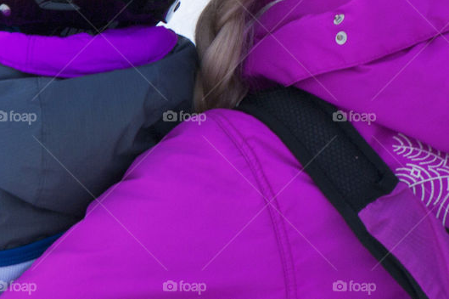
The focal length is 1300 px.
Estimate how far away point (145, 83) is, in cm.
112.2
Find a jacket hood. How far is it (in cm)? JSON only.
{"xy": [63, 106], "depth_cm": 107.6}
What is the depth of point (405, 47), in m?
1.059
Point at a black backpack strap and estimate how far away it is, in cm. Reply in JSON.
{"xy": [333, 163], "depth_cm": 103.7}
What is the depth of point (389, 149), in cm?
105.6
